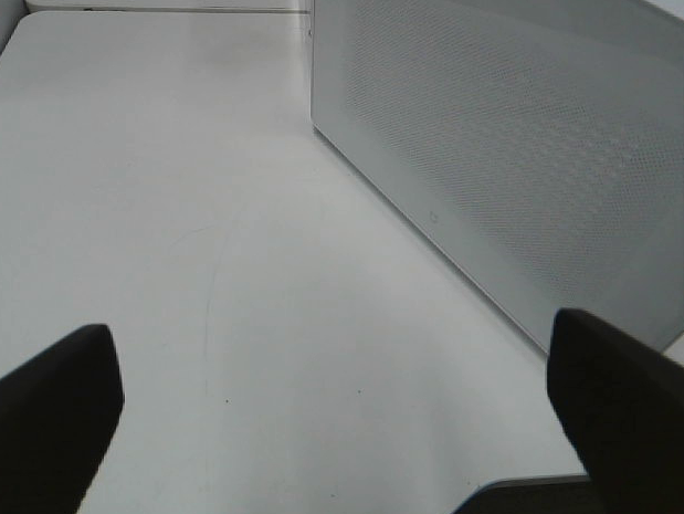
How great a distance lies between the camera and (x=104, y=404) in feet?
0.376

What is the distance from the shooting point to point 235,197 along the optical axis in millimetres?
483

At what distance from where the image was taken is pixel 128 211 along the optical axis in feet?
1.534

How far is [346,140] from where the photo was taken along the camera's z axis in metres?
0.495

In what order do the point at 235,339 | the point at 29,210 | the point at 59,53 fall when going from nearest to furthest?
the point at 235,339 < the point at 29,210 < the point at 59,53

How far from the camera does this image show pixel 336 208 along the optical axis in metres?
0.481

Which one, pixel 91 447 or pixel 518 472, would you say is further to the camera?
pixel 518 472

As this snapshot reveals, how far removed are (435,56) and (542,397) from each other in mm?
241

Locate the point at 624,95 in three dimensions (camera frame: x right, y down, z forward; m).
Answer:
(0.133, -0.076, 0.258)

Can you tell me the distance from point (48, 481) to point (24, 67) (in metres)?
0.618

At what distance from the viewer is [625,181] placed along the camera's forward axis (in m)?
0.278

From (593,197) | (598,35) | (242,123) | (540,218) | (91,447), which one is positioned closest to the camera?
(91,447)

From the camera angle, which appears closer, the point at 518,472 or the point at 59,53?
the point at 518,472

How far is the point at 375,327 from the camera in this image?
1.348ft

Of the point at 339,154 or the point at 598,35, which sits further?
the point at 339,154

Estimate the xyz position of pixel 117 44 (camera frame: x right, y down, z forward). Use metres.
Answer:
(-0.257, -0.244, 0.618)

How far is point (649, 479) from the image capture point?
9.1cm

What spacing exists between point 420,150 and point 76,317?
0.282 metres

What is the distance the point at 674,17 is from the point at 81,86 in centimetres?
54.2

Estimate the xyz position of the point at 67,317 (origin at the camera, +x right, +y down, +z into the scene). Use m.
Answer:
(-0.201, 0.044, 0.403)

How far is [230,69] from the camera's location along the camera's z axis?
0.599 m

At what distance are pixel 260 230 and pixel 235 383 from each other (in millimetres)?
137

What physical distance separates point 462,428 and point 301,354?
0.120 m
